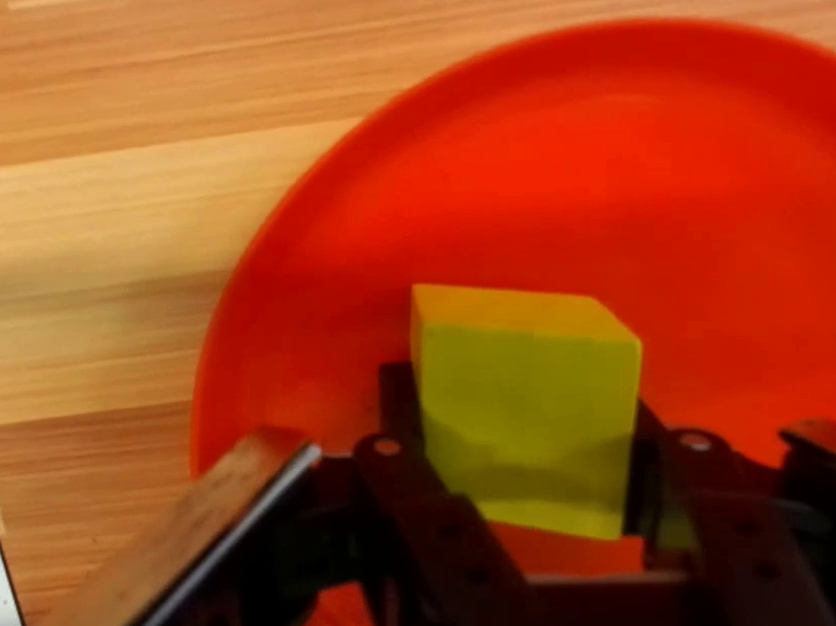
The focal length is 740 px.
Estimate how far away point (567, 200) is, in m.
0.18
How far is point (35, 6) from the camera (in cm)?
16.9
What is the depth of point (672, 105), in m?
0.17
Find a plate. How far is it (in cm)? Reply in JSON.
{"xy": [703, 187], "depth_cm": 17.8}
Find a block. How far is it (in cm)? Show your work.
Location: (529, 424)
Edge pixels: (420, 404), (635, 422)
Size in the image = sqrt((635 - 420)^2 + (422 - 404)^2) = 216 px
Real size: about 4.0 cm
Distance = focal length * real size / size in the image = 740 * 4.0 / 216 = 13.7 cm
